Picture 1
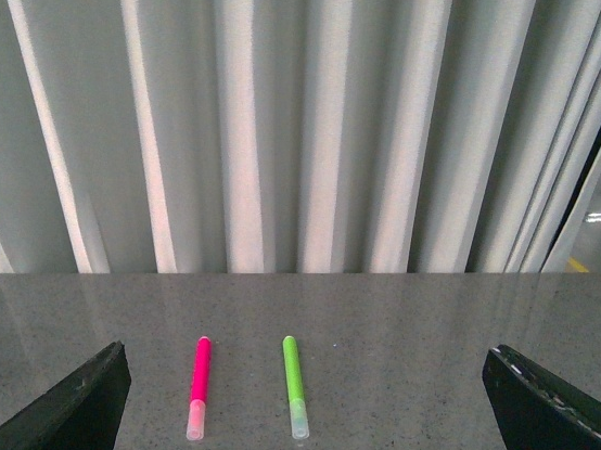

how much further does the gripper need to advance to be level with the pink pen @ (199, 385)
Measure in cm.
24.4

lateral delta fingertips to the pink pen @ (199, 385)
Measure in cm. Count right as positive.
-7.6

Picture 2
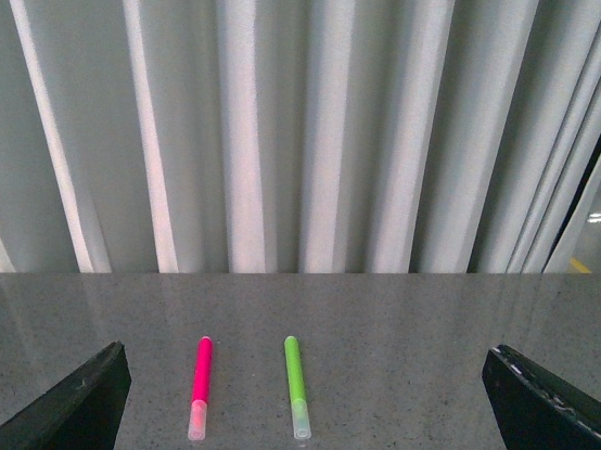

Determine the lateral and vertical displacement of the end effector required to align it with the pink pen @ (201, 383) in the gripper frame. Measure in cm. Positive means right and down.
[-7.4, 26.4]

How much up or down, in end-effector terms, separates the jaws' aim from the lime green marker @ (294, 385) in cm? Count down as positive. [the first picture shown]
26.6

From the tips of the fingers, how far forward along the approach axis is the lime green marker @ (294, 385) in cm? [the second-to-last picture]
24.6

